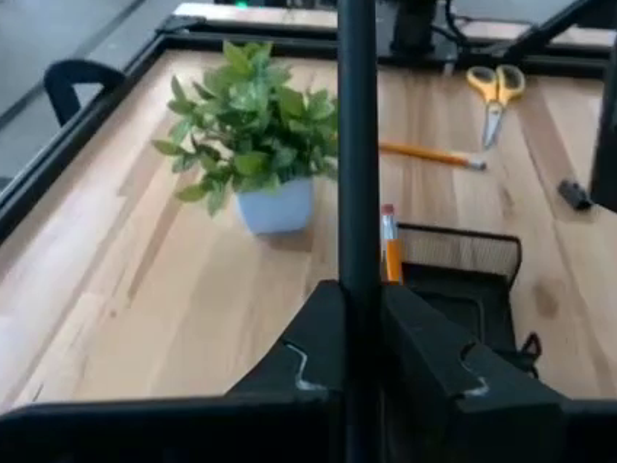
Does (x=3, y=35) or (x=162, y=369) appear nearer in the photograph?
(x=162, y=369)

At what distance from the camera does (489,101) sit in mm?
589

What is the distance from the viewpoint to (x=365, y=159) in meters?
0.102

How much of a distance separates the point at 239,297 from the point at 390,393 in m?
0.304

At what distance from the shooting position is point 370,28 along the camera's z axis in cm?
10.7

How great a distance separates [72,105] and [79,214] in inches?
8.60

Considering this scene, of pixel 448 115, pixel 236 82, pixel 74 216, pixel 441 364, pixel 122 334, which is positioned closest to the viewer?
pixel 441 364

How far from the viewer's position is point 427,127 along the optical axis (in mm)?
552

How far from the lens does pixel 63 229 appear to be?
17.21 inches

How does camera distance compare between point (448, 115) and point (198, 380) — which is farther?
point (448, 115)

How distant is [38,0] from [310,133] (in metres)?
3.583

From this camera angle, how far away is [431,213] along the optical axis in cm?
44.9

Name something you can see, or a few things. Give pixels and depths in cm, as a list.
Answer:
- dark pencil (358, 133): 10.3 cm

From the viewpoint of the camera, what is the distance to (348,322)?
8.3cm

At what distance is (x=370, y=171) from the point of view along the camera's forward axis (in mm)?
102

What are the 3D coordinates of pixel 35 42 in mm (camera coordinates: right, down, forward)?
(-1516, -1050, 2664)

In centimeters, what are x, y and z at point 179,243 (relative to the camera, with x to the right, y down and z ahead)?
(-11.3, 1.1, 42.2)

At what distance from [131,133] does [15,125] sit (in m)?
1.906
